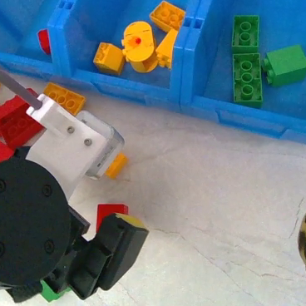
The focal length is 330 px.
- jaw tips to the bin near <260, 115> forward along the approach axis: 0.226 m
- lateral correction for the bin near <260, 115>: right
